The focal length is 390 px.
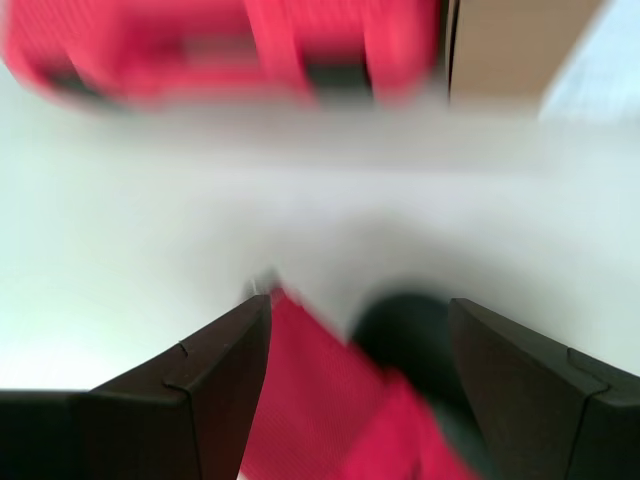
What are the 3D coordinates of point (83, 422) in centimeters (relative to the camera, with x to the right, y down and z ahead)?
(-2.2, 1.7, 3.6)

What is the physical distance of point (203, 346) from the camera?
73mm

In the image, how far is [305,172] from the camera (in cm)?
26.1

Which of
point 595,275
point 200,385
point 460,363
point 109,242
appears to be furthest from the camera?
point 109,242

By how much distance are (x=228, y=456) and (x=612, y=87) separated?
0.830 feet

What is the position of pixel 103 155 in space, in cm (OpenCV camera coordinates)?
(-17.5, -6.8, 30.2)

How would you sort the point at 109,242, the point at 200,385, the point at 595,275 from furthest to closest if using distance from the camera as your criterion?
the point at 109,242 > the point at 595,275 > the point at 200,385

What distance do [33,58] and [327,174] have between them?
205mm

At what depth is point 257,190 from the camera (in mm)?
270

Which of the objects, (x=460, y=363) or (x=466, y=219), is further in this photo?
(x=466, y=219)

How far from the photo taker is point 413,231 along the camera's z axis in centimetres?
24.1

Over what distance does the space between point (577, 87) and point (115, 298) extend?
0.34 meters

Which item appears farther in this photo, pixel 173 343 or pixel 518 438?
pixel 173 343

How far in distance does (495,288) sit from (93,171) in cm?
30.6

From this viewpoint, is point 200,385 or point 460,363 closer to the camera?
point 200,385

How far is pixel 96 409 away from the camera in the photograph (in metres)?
0.04

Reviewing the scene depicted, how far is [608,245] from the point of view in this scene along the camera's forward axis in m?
0.21

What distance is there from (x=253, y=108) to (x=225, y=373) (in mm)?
233

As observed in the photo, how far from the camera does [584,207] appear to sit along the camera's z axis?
0.21 m

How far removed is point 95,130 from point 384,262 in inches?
9.81

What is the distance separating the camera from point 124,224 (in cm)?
29.6

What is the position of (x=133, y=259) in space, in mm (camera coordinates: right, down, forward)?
(-147, 13, 293)

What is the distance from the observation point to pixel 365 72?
20.9 cm
